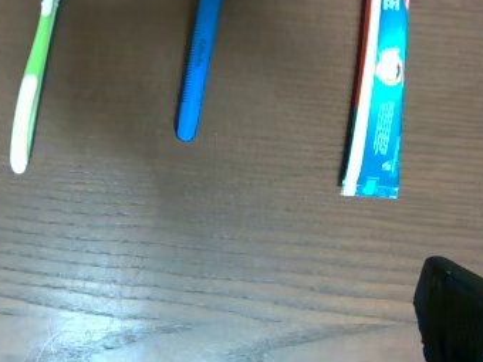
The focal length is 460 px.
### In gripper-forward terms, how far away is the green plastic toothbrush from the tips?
14.9cm

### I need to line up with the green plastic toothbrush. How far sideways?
Left by 7.5cm

